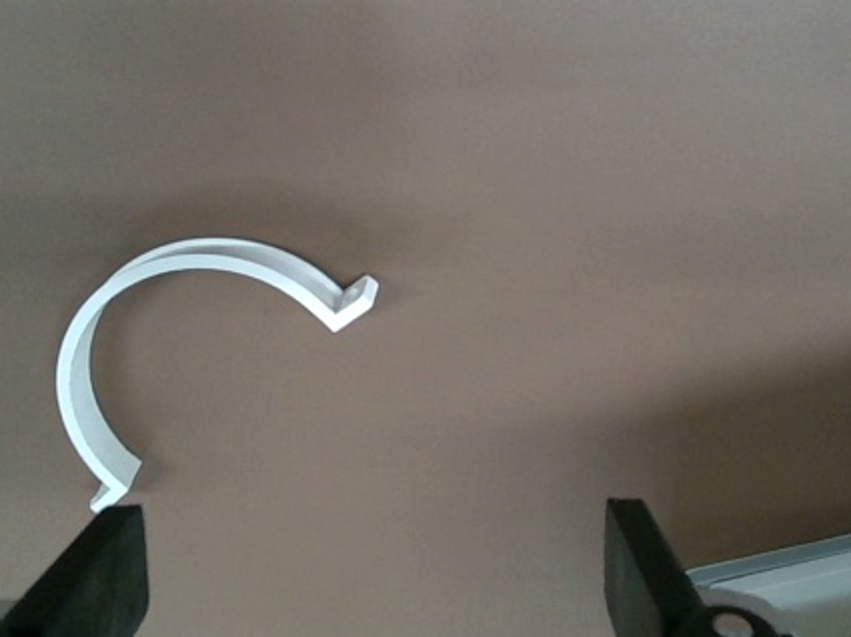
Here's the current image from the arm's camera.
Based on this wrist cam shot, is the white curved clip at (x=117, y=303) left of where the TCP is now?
Yep.
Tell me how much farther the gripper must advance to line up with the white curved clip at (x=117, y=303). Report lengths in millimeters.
232
